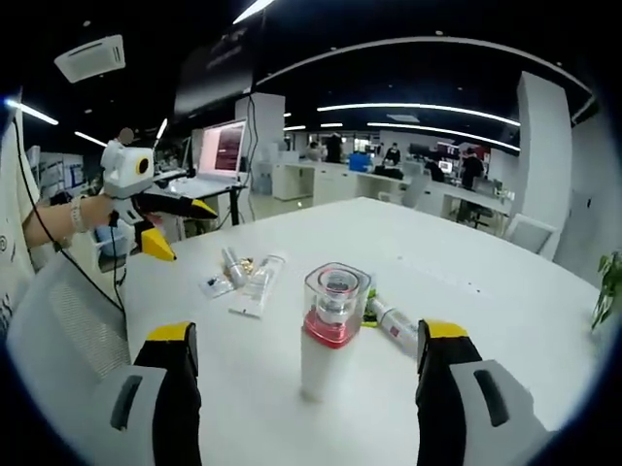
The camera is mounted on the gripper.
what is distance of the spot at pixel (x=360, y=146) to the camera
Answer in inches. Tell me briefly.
Close to 192.2 inches.

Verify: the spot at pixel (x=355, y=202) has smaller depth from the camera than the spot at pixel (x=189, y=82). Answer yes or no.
No.

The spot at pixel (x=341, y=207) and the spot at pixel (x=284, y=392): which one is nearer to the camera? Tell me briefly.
Should be the spot at pixel (x=284, y=392).

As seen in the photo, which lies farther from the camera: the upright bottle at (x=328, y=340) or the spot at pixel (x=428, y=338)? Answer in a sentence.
The farther one is the upright bottle at (x=328, y=340).

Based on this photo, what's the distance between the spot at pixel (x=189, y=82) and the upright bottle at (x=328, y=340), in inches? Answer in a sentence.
It comes to 42.0 inches.

